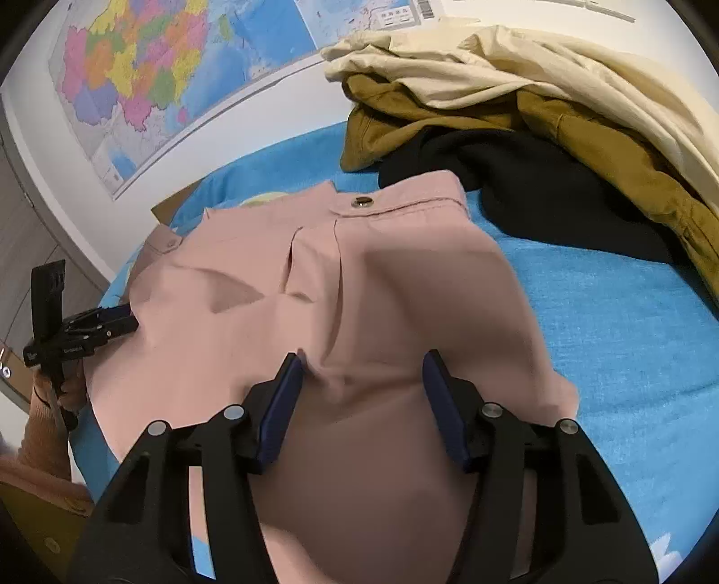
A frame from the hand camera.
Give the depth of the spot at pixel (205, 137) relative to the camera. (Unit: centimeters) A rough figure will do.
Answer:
39 centimetres
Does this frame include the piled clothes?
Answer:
Yes
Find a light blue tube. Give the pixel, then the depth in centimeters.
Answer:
No light blue tube visible
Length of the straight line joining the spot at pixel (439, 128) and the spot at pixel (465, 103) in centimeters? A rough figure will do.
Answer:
3 centimetres
